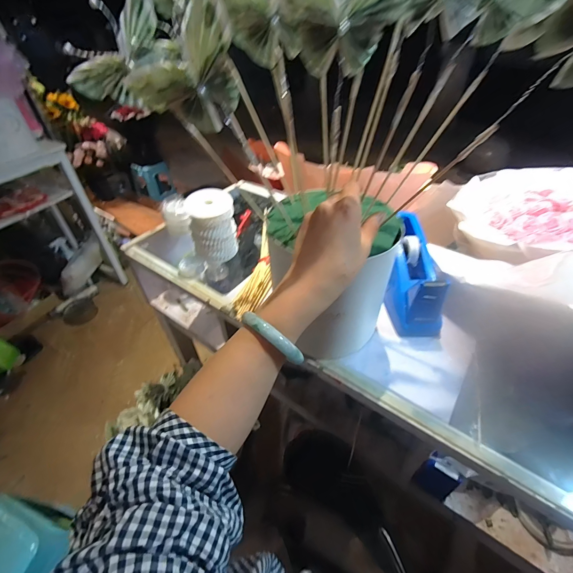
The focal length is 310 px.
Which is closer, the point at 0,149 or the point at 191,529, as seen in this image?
the point at 191,529

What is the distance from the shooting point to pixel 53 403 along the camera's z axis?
1.218 meters

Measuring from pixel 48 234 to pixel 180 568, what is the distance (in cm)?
208.7

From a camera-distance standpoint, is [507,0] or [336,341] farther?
[336,341]

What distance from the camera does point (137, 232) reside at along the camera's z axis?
2.187 m

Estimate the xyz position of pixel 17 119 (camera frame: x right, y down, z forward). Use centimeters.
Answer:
(-95.0, -59.1, 108.7)

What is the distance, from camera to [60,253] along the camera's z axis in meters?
1.600

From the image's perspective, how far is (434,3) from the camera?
0.240 metres

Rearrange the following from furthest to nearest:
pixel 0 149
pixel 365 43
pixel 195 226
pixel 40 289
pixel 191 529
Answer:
pixel 40 289 → pixel 0 149 → pixel 195 226 → pixel 365 43 → pixel 191 529

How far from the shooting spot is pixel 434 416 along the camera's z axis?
1.326ft

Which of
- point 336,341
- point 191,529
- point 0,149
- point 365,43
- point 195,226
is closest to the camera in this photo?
point 191,529

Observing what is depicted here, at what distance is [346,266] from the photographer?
0.901 ft

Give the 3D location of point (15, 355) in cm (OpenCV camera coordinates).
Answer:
(-107.3, 27.5, 121.9)

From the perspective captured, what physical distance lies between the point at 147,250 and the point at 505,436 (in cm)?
73.0

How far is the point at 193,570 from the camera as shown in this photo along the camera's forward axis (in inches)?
7.27

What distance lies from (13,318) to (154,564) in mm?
1693

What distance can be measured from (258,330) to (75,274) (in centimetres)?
169.7

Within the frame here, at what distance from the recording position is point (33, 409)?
1210mm

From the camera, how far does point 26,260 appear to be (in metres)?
1.490

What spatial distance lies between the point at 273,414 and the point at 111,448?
80.2 cm

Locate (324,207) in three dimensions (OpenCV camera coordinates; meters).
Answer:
(0.035, -0.072, 0.281)

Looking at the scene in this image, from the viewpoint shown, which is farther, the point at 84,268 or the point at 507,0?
the point at 84,268

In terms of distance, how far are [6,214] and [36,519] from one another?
1072mm
